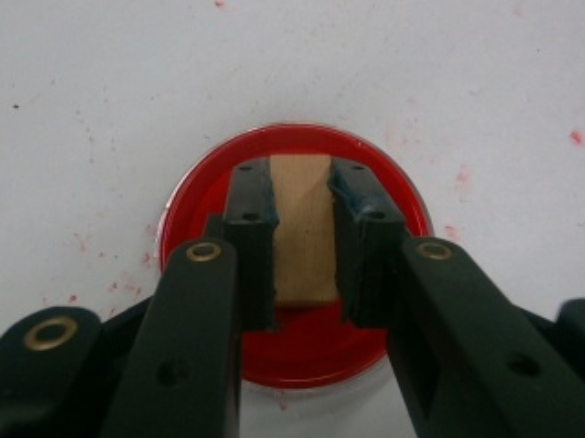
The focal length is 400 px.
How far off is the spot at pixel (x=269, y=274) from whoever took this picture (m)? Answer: approximately 0.084 metres
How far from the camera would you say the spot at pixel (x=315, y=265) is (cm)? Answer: approximately 10.0 centimetres
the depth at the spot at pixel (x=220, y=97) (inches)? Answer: approximately 5.5 inches
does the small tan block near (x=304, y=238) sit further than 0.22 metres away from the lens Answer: nope
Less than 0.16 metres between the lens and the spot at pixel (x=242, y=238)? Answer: yep
